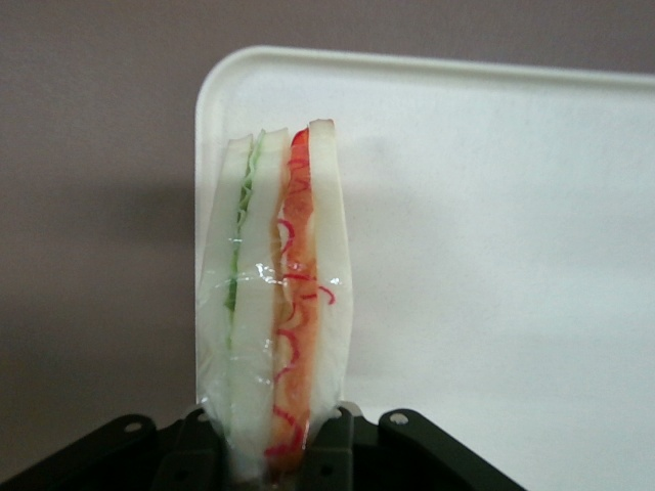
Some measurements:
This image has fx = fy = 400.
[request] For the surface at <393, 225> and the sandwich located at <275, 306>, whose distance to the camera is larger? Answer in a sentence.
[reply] Of the pair the surface at <393, 225> and the sandwich located at <275, 306>, the one farther out is the surface at <393, 225>.
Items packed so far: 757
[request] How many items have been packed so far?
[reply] So far, 757 items have been packed.
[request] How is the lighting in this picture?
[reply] Dim and uneven, darker at the left
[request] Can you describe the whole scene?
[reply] A black two-fingered gripper at the bottom of the view is around a layered, sandwich-like item in clear wrapping, with white, green and orange-red layers. Behind it is a white, tray-like surface with a rounded corner and a raised rim. The surface around that is a plain brownish grey.
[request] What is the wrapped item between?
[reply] The two black gripper fingers
